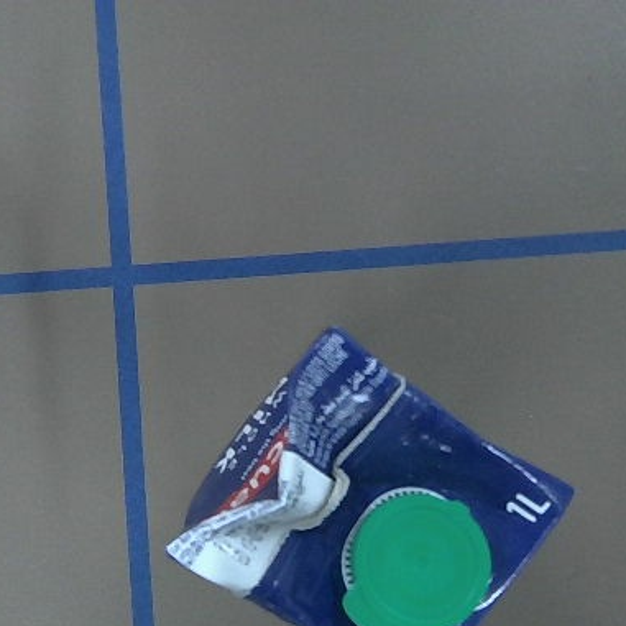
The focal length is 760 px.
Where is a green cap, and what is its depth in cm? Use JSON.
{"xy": [421, 562], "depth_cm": 17.0}
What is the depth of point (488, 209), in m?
0.37
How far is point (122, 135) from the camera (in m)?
0.38
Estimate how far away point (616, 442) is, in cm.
36.8
